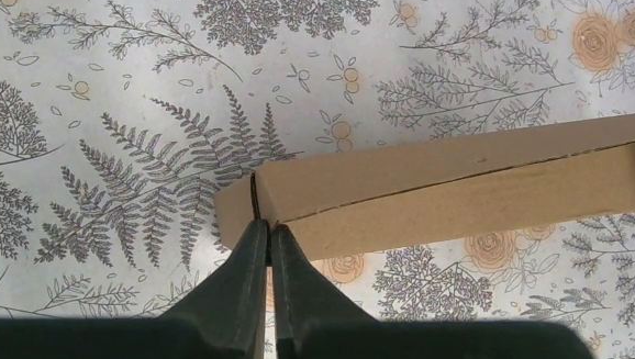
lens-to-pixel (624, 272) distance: 36.2 centimetres.
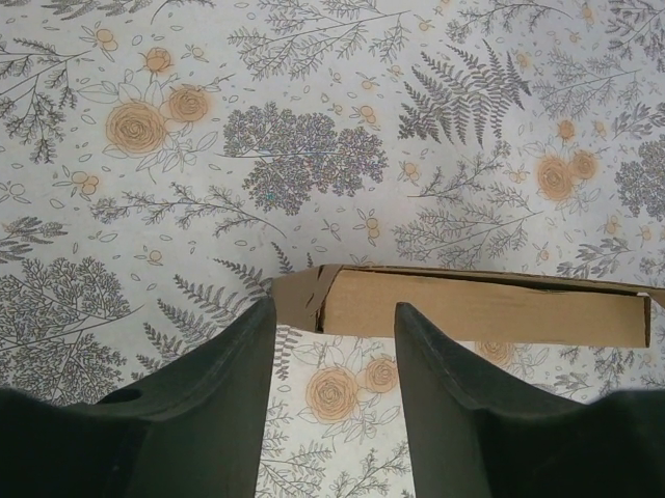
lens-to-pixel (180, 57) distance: 33.8 centimetres.
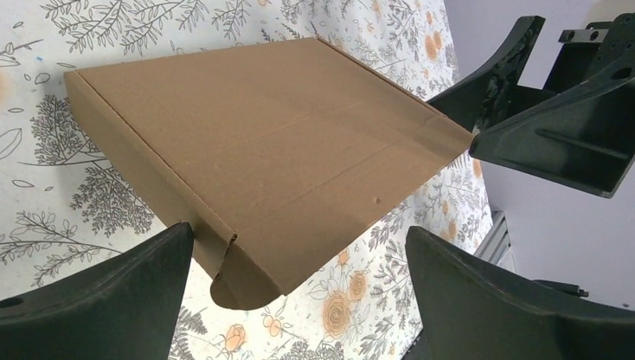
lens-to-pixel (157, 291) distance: 11.0 centimetres.
